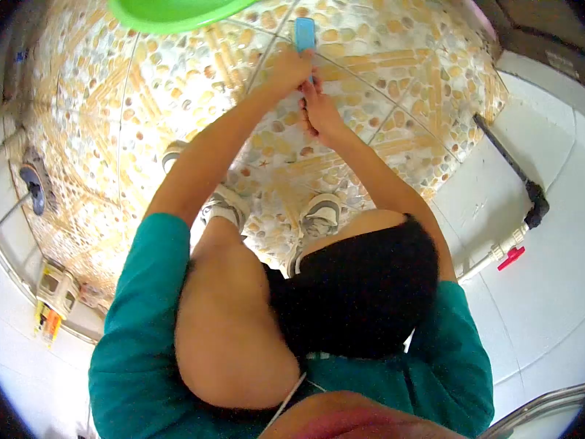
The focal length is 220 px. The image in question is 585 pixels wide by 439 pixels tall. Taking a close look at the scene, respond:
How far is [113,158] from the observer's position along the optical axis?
447 mm

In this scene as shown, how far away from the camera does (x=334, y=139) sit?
1.148ft

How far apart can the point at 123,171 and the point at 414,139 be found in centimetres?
77.6

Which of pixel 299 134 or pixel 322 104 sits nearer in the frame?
pixel 322 104

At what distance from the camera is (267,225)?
25.82 inches

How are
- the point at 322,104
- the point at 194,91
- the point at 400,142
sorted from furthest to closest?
the point at 400,142
the point at 194,91
the point at 322,104

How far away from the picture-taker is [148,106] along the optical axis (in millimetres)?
384

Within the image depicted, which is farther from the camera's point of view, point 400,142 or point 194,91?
point 400,142

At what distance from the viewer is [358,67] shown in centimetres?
36.5

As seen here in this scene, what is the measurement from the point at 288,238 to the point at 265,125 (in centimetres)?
35.3

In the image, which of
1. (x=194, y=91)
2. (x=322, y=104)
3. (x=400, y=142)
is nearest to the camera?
(x=322, y=104)

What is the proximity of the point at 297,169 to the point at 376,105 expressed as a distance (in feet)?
0.798

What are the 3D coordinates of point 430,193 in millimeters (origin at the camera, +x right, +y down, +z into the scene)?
(410, -75, 576)

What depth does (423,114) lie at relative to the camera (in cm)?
42.7

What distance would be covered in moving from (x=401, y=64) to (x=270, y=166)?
1.285 feet

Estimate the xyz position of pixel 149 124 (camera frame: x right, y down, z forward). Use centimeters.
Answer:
(-33.8, -22.0, 41.5)

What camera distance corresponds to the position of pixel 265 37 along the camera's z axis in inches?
12.61

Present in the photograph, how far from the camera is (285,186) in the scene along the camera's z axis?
57.1 cm

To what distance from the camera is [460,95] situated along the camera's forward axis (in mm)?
373

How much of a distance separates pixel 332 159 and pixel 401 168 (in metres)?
0.195

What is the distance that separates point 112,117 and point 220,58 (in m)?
0.310

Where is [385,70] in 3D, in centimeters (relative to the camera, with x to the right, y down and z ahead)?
(19.4, -31.3, 36.4)
